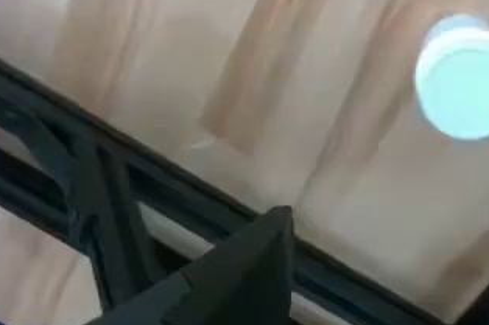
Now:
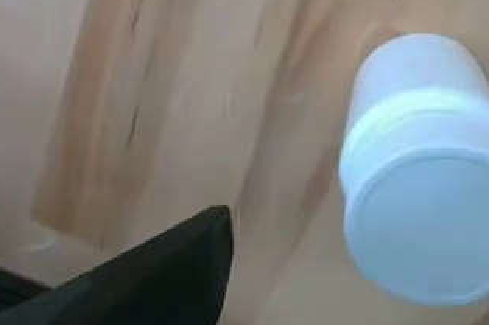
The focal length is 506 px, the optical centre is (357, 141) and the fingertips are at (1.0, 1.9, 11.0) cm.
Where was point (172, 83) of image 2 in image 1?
[306, 38]
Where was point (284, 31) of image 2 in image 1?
[381, 9]
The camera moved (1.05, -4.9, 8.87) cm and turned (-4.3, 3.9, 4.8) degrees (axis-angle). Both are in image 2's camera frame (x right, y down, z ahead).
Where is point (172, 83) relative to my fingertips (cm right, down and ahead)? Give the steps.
In image 1: (306, 38)
Lens distortion: small
With the camera's turn undone = (306, 38) rotated by (4.3, -3.9, -4.8) degrees = (259, 3)
Disparity in x = 259 - 172 = 87 px
Pixels from centre = 259 - 357 = -98 px
Depth = (focal length × move right - pixels from centre × move ahead) / disparity = (506 × 1.05 - (-98) × 8.87) / 87 = (531.3 - (-869.26)) / 87 = 1400.56 / 87 = 16.1 cm
Right of the camera = (x - centre x) × depth / focal length = (172 - 357) × 16.1 / 506 = -5.9 cm
Down from the camera = (y - centre y) × depth / focal length = (83 - 141) × 16.1 / 506 = -1.8 cm
Offset = (right, down, depth) - fingertips = (-5.9, -1.8, 16.1) - (1.0, 1.9, 11.0) = (-6.9, -3.7, 5.1) cm
Would the fingertips close on that exact spot? no
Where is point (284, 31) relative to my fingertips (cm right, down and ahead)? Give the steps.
In image 1: (381, 9)
Lens distortion: small
With the camera's turn undone = (381, 9) rotated by (4.3, -3.9, -4.8) degrees = (334, -33)
Disparity in y = -33 - 31 = -64 px
Pixels from centre = -33 - 141 = -174 px
Depth = (focal length × move down - pixels from centre × move ahead) / disparity = (506 × (-4.9) - (-174) × 8.87) / (-64) = (-2479.4 - (-1543.38)) / (-64) = -936.02 / (-64) = 14.6 cm
Right of the camera = (x - centre x) × depth / focal length = (284 - 357) × 14.6 / 506 = -2.1 cm
Down from the camera = (y - centre y) × depth / focal length = (31 - 141) × 14.6 / 506 = -3.2 cm
Offset = (right, down, depth) - fingertips = (-2.1, -3.2, 14.6) - (1.0, 1.9, 11.0) = (-3.1, -5.1, 3.6) cm
Would the fingertips close on that exact spot? no
